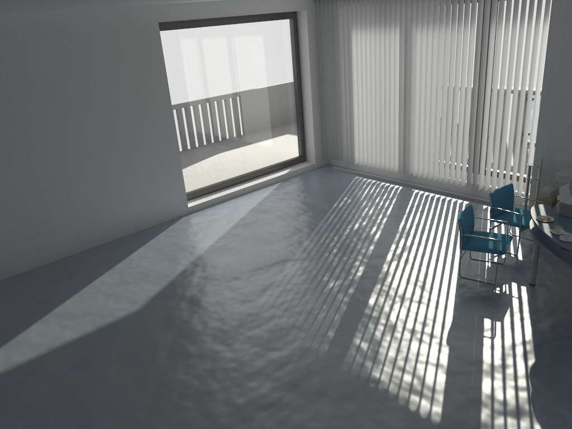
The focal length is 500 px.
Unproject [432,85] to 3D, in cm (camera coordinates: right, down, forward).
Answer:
(229, -202, 778)

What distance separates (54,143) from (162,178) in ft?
5.56

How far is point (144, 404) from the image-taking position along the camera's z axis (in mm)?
4158

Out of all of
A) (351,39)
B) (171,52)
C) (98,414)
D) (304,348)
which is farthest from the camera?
(351,39)

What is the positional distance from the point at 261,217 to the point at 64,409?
167 inches

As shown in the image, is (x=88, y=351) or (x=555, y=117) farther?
(x=555, y=117)

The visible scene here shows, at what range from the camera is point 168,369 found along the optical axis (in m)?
4.56

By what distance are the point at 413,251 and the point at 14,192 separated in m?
5.17

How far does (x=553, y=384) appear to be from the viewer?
4010 mm

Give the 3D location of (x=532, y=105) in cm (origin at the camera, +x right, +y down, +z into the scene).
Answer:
(362, -159, 727)

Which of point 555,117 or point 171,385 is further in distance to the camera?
point 555,117

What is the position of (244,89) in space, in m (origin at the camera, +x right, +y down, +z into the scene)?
(-0.73, -2.22, 8.81)

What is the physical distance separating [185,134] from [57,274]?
303 cm

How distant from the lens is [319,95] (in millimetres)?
9628

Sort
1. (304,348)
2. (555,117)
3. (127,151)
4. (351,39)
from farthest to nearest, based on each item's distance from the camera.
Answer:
(351,39) > (127,151) > (555,117) > (304,348)

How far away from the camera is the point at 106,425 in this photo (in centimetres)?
397

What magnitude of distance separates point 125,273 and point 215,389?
2.70 metres

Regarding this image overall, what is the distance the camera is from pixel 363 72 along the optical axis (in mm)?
8726

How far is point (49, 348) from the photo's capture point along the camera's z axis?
501 centimetres

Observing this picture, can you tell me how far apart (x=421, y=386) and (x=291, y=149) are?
6491mm

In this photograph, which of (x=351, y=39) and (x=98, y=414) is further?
(x=351, y=39)

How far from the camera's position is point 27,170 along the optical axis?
640 cm

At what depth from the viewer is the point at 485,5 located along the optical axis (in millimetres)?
6794
